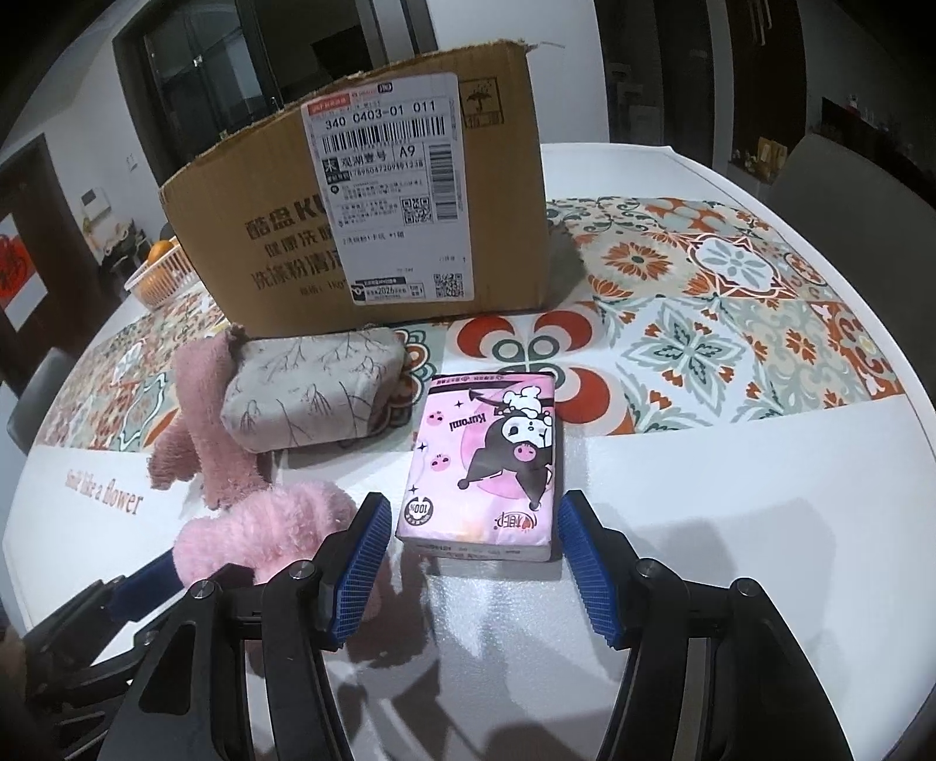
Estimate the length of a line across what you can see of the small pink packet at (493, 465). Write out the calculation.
True size ≈ 5.0 cm
Endpoints: (412, 461), (554, 468)
Apparent size = √((554 − 412)² + (468 − 461)²) = 142 px
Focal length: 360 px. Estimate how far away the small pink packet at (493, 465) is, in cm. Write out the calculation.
Depth = focal length × true size ÷ apparent size = 360 × 5.0 ÷ 142 = 12.7 cm
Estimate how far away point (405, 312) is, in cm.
21.1
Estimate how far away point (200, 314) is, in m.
0.337
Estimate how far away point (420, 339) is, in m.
0.211
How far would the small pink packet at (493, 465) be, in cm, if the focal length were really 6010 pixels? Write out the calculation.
Depth = focal length × true size ÷ apparent size = 6010 × 5.0 ÷ 142 = 211.6 cm
